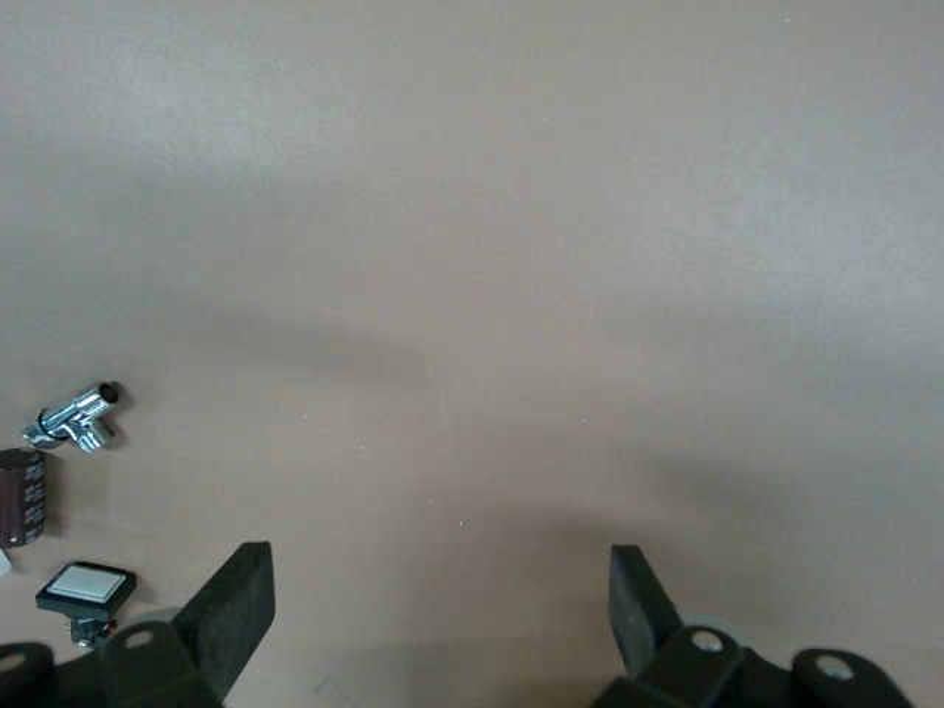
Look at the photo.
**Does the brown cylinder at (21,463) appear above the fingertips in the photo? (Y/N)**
Y.

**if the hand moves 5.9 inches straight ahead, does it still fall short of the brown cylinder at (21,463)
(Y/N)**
Y

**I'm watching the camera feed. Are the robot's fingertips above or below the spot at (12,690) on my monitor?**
In the picture, the robot's fingertips are above the spot at (12,690).

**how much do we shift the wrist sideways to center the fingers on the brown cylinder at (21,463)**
From here, 11.4 inches left.

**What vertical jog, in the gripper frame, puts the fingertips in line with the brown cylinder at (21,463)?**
It's 1.0 inches down in the gripper's frame.

